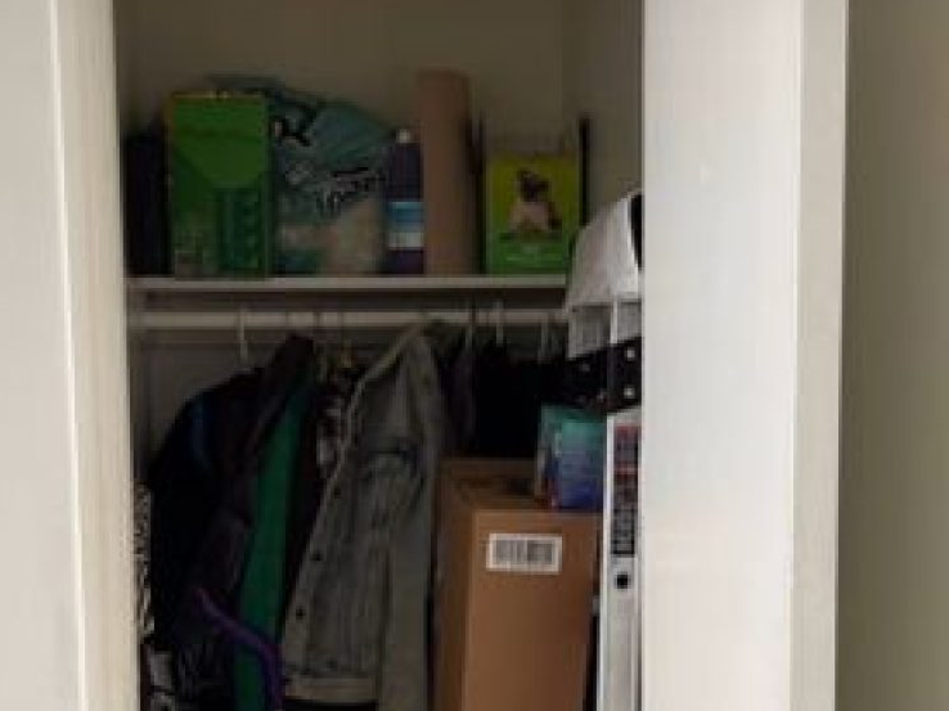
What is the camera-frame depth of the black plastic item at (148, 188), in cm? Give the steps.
Edges: (144, 121), (149, 276)
True size across the line of sight ≈ 28.2 cm
Size in the image = √((149 − 144)² + (276 − 121)²) = 155 px
Focal length ≈ 1540 px
Depth = focal length × true size ÷ size in the image = 1540 × 28.2 ÷ 155 = 280.2 cm
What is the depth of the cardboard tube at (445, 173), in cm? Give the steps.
Edges: (440, 70), (451, 276)
True size across the line of sight ≈ 38.0 cm
Size in the image = √((451 − 440)² + (276 − 70)²) = 206 px
Depth = focal length × true size ÷ size in the image = 1540 × 38.0 ÷ 206 = 284.1 cm
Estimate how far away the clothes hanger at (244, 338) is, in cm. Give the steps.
Edges: (241, 310), (245, 366)
True size across the line of sight ≈ 10.5 cm
Size in the image = √((245 − 241)² + (366 − 310)²) = 56 px
Depth = focal length × true size ÷ size in the image = 1540 × 10.5 ÷ 56 = 288.8 cm
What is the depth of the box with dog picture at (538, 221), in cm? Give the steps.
Edges: (532, 152), (532, 276)
True size across the line of sight ≈ 22.9 cm
Size in the image = 276 − 152 = 124 px
Depth = focal length × true size ÷ size in the image = 1540 × 22.9 ÷ 124 = 284.4 cm
